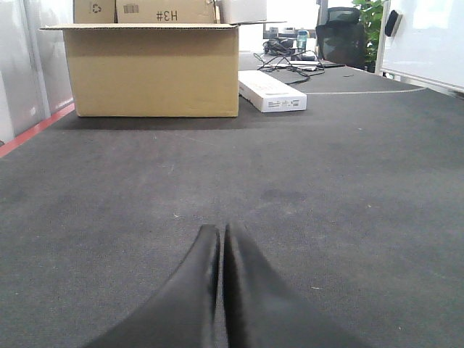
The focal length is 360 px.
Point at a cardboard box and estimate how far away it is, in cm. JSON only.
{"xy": [168, 70], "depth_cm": 94.6}
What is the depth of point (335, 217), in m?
0.489
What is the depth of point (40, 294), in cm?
35.6
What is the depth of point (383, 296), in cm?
35.2
